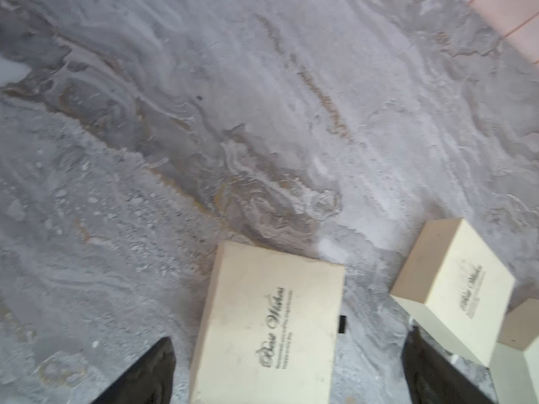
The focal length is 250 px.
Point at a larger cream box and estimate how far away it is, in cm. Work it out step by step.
Position in the image: (266, 339)
Edges: (201, 323), (336, 339)
Span in pixels = √((336 − 201)² + (339 − 323)²) = 136 px
Actual span ≈ 7.9 cm
Depth = focal length × actual span / span in pixels = 250 × 7.9 / 136 = 14.5 cm
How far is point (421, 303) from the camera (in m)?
0.178
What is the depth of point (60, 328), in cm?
13.3
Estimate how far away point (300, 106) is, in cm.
20.0
